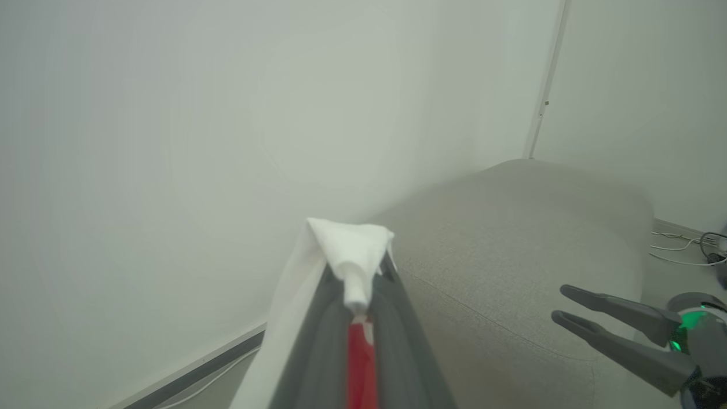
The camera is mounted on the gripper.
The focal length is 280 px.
* **closest between the spot at pixel column 280, row 225 and the spot at pixel column 549, row 128:** The spot at pixel column 280, row 225.
* **farther from lens, the spot at pixel column 578, row 156 or the spot at pixel column 544, row 216:** The spot at pixel column 578, row 156.
* **the spot at pixel column 165, row 42 to the spot at pixel column 549, row 128 straight line:** 57.9 inches.
* **the spot at pixel column 165, row 42 distance to camera:** 17.5 inches.
* **measured depth of the spot at pixel column 598, row 48:** 44.1 inches.
* **line length the spot at pixel column 567, row 74 to the spot at pixel column 544, row 216:** 35.5 inches.
